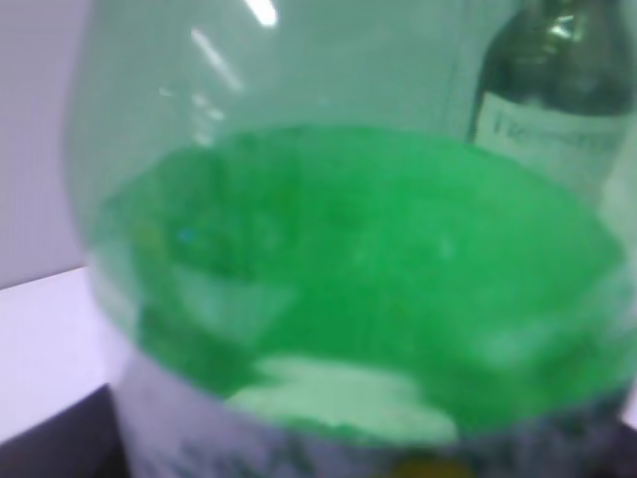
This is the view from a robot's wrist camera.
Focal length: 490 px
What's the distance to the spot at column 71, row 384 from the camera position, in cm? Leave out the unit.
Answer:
16.4
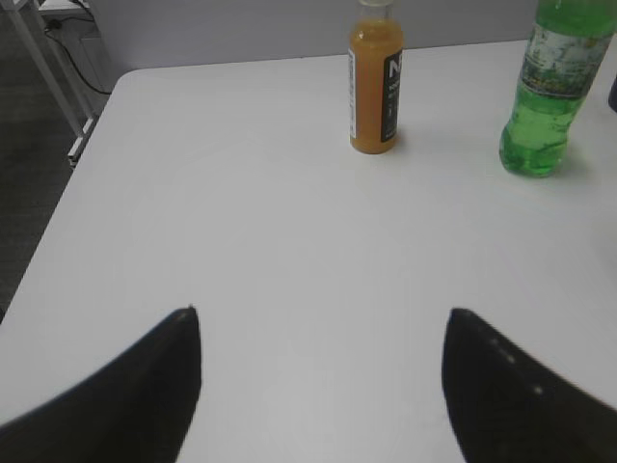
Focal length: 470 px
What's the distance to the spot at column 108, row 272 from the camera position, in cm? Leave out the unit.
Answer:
40.2
